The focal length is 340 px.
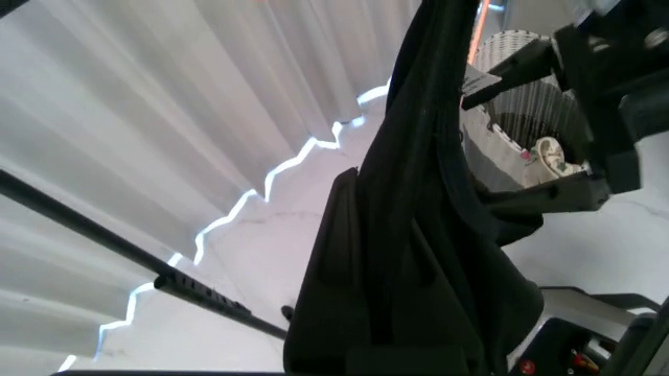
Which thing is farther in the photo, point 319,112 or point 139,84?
point 319,112

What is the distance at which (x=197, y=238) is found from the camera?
148.6 cm

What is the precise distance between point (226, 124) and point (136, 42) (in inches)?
16.90

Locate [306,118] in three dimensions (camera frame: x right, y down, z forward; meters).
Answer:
(-0.108, -0.310, 1.502)

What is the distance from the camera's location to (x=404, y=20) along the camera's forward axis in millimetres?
1471

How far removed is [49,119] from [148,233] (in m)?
0.52

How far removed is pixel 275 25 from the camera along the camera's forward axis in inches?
45.06

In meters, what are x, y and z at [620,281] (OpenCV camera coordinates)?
(0.831, 0.266, 0.974)

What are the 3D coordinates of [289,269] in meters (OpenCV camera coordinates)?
(-0.162, 0.309, 1.308)

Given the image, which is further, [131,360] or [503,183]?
[131,360]

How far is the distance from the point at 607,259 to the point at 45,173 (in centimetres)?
164.0

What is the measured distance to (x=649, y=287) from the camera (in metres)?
0.95

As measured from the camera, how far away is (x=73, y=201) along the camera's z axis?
1026 millimetres

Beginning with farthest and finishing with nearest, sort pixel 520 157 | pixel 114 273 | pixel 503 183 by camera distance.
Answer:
pixel 114 273 → pixel 503 183 → pixel 520 157

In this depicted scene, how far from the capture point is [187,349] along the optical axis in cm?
125.0

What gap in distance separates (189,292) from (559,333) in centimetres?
79.0

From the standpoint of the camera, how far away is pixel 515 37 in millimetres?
1020

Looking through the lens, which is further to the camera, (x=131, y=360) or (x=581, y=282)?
(x=131, y=360)

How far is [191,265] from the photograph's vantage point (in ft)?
4.76

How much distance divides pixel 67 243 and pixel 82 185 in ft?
0.82

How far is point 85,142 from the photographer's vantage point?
96.9 cm

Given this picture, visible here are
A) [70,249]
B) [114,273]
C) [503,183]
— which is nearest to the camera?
[503,183]

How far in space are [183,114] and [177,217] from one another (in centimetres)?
45.9
